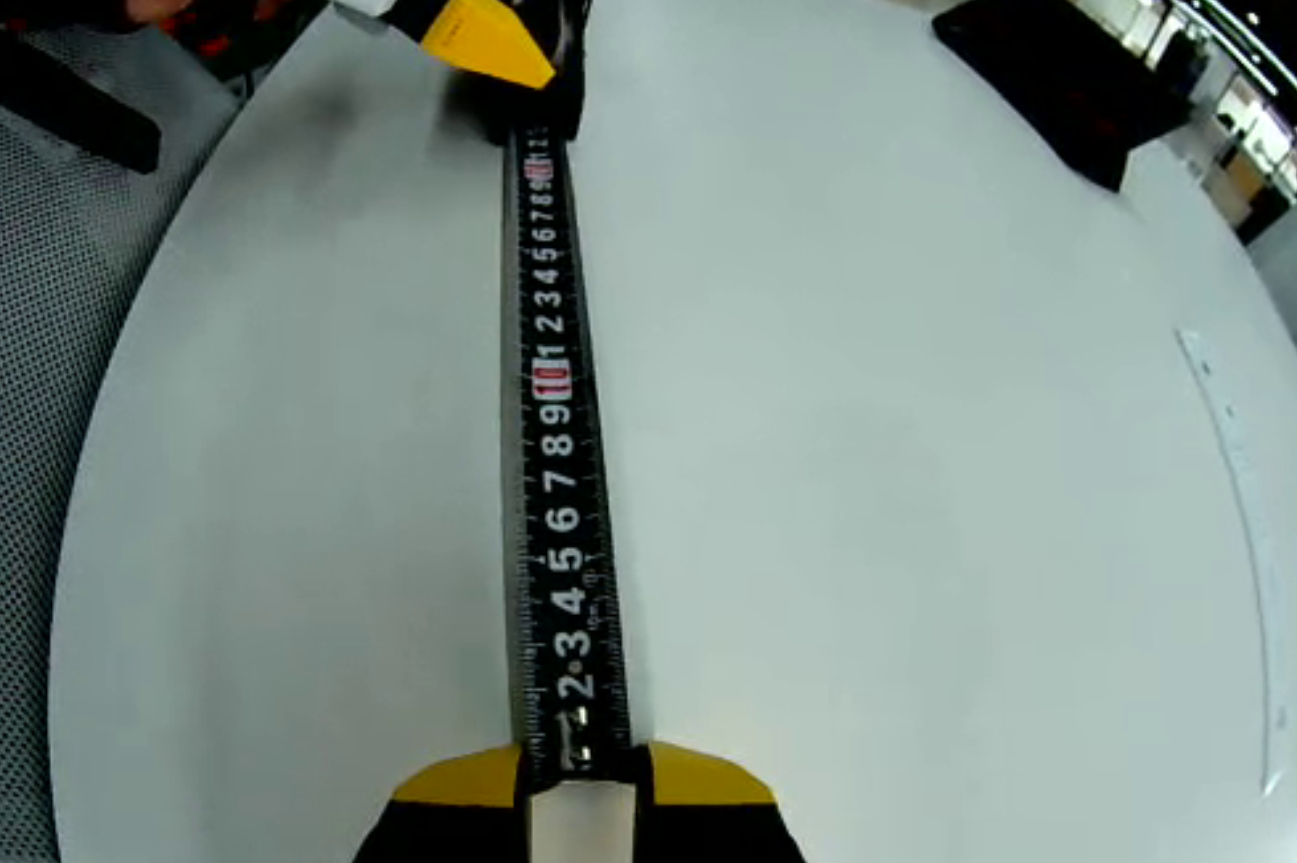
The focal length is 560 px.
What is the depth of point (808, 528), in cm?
14.9
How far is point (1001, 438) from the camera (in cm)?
15.9
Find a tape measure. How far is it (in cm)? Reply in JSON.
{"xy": [562, 578], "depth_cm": 12.6}
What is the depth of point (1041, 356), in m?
0.17
